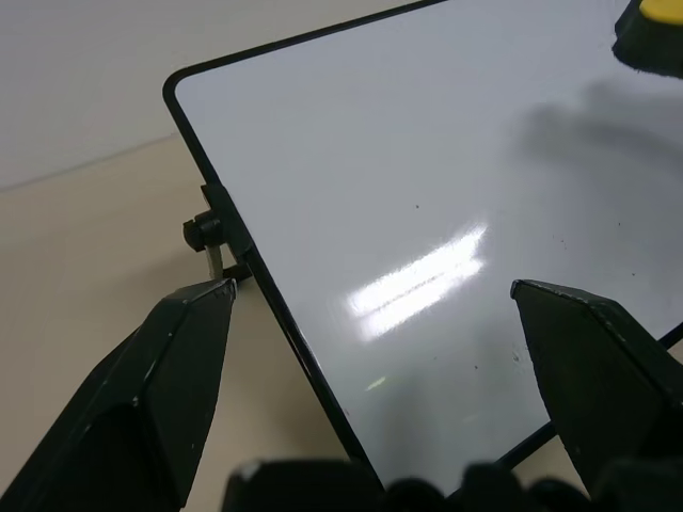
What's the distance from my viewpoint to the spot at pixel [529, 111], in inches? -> About 7.9 in.
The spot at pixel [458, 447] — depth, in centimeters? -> About 13.7 cm.
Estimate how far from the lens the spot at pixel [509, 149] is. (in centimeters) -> About 19.0 cm.
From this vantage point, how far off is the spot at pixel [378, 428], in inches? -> About 5.4 in.
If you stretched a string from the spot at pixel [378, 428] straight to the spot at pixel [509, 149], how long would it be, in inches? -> About 5.3 in.
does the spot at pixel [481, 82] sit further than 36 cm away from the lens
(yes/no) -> No.
